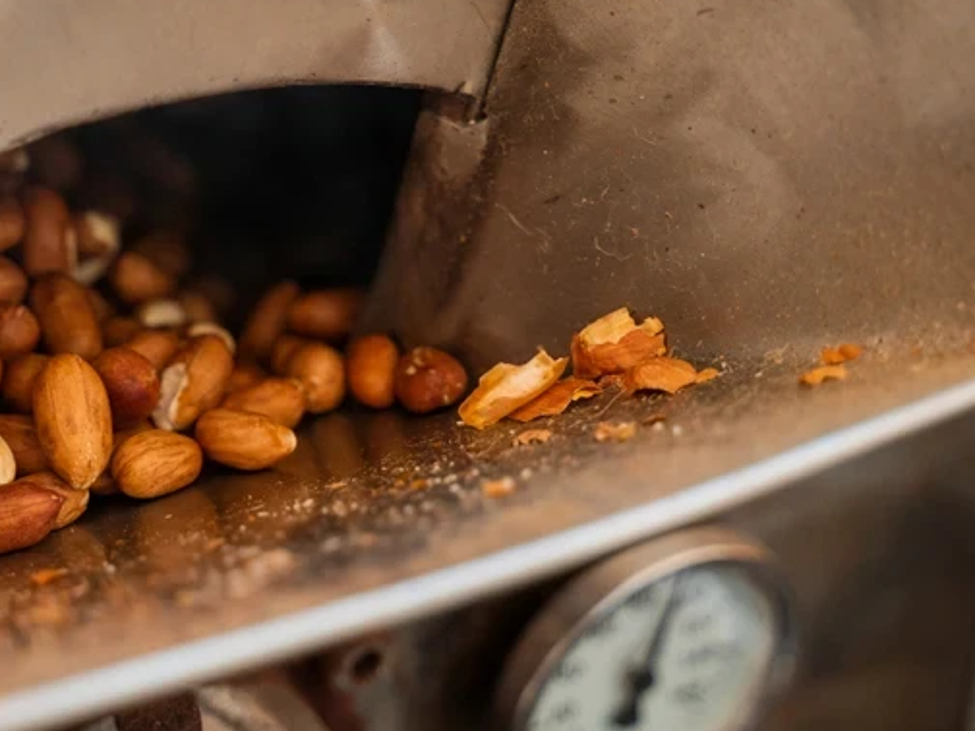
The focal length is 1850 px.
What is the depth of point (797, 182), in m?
0.24
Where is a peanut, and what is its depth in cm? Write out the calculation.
Position in the image: (72, 418)
Edge pixels: (62, 354), (84, 488)
Size in pixels = sqrt((84 - 62)^2 + (488 - 354)^2) = 136 px
Actual size ≈ 1.9 cm
Depth = focal length * actual size / size in pixels = 1850 * 1.9 / 136 = 25.8 cm
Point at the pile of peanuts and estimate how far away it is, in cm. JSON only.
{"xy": [12, 378], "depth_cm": 28.6}
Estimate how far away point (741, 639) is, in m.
0.38
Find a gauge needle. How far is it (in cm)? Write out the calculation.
Position in the image: (647, 666)
Edge pixels: (621, 730), (678, 579)
Size in pixels = sqrt((678 - 621)^2 + (730 - 579)^2) = 161 px
Actual size ≈ 3.2 cm
Depth = focal length * actual size / size in pixels = 1850 * 3.2 / 161 = 36.8 cm
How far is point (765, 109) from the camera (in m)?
0.24
